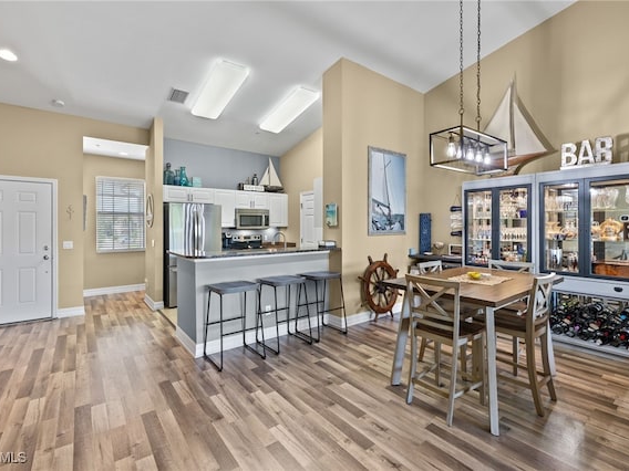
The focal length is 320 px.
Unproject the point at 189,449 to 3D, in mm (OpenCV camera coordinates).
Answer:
(-779, 1337, 1964)

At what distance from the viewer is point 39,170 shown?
4537 mm

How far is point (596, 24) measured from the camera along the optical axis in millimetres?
3719

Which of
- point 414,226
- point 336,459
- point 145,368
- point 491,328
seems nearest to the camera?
point 336,459

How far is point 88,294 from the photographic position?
20.0 feet

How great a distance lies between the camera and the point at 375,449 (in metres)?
1.99

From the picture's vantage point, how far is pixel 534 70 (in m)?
4.23

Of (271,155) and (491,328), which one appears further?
(271,155)

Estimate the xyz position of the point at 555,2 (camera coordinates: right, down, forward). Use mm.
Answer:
(2842, -2755, 3857)

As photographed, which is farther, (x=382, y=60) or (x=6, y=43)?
(x=382, y=60)

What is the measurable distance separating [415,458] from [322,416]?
26.6 inches

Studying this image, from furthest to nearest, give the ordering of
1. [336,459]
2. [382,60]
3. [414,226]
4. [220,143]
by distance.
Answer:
1. [220,143]
2. [414,226]
3. [382,60]
4. [336,459]

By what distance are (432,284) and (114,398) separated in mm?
2659

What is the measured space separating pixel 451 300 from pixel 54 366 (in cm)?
380

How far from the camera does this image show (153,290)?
531 centimetres

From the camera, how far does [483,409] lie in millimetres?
2429

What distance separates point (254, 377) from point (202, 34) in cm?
363

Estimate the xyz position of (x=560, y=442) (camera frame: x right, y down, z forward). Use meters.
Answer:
(1.55, 1.31, 2.06)

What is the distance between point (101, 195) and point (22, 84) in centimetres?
256

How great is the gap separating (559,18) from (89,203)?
795 cm

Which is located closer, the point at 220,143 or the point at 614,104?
the point at 614,104

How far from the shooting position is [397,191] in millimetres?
5044

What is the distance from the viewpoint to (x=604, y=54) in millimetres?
3678
